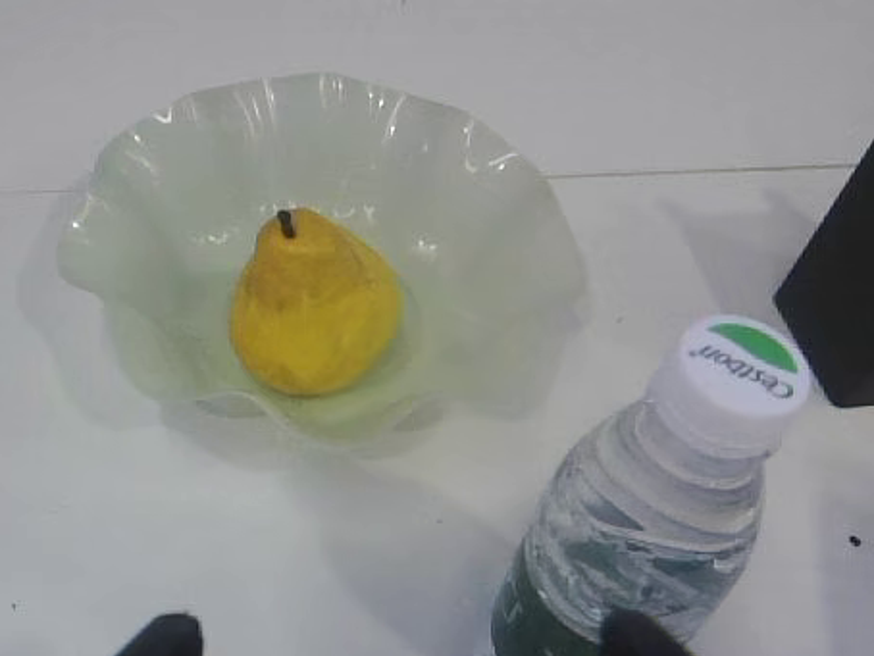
To keep the bottle @ (647, 514) from colliding with the yellow pear @ (318, 297), which sideways direction in the image should it not be moved, right or left?
Left
With pixel rows counted downward from the top edge, which has the smaller row number, the yellow pear @ (318, 297) or the bottle @ (647, 514)?
The yellow pear
For the bottle @ (647, 514) to come early in a sideways sweep across the picture, which side should the sweep start on, left or right?
Right
If a report wrongly lists one of the yellow pear @ (318, 297) or the pale green plate @ (468, 222) as the larger, which one does it list?
The yellow pear
If the bottle @ (647, 514) were put where the yellow pear @ (318, 297) is and the yellow pear @ (318, 297) where the bottle @ (647, 514) is, would the yellow pear @ (318, 297) be moving toward the camera?
Yes
For a time-of-flight sensor at the lens, would the bottle @ (647, 514) or the yellow pear @ (318, 297) return its echo later? Answer the yellow pear @ (318, 297) or the bottle @ (647, 514).
The yellow pear
